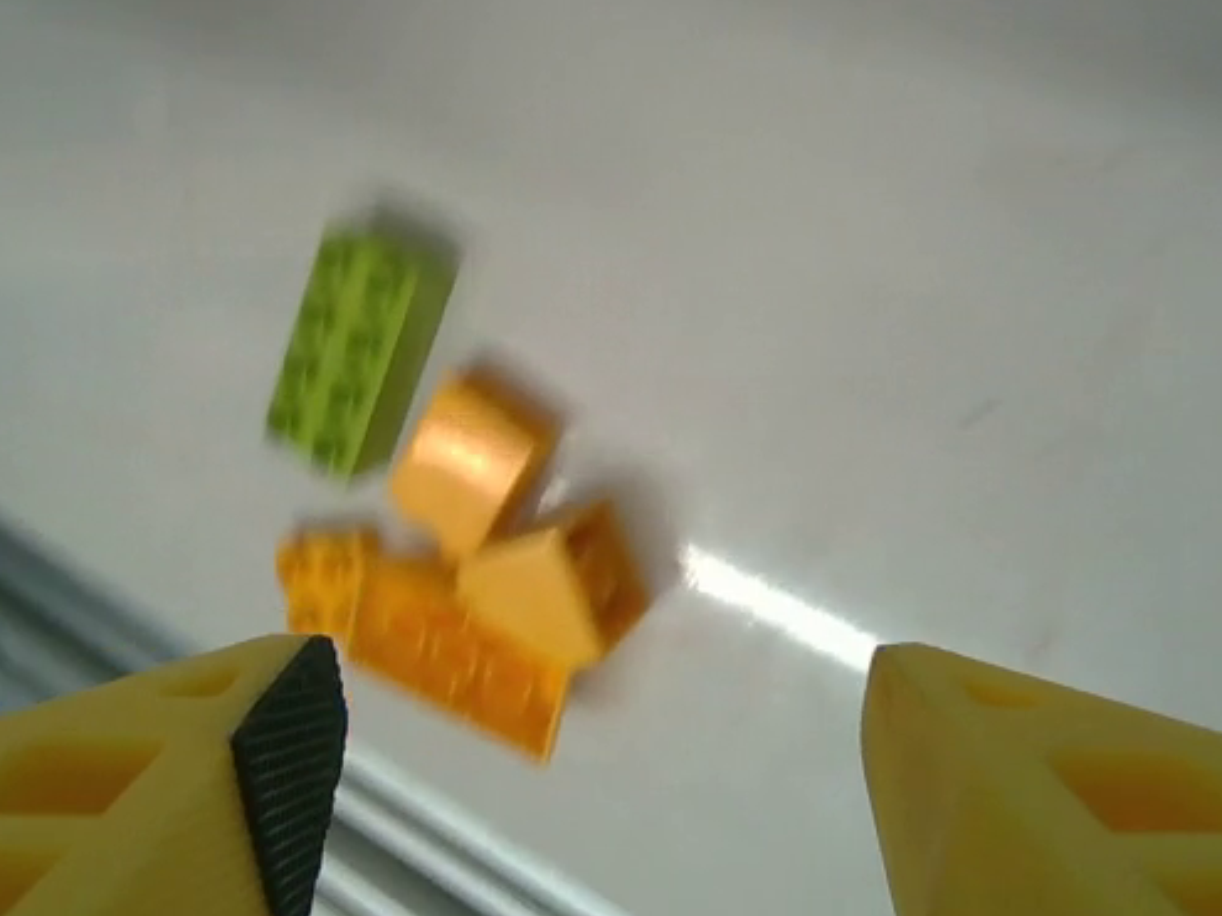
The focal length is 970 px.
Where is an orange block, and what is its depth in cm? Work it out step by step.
Location: (559, 588)
Edge pixels: (493, 626), (632, 563)
Size in pixels = √((632 - 493)² + (626 - 563)²) = 153 px
Real size ≈ 3.7 cm
Distance = focal length × real size / size in pixels = 970 × 3.7 / 153 = 23.5 cm
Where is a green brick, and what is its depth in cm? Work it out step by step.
Location: (378, 285)
Edge pixels: (294, 328), (419, 372)
Size in pixels = √((419 - 294)² + (372 - 328)²) = 133 px
Real size ≈ 3.5 cm
Distance = focal length × real size / size in pixels = 970 × 3.5 / 133 = 25.5 cm
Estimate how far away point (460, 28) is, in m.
0.250
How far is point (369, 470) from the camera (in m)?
0.265
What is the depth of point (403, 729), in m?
0.286
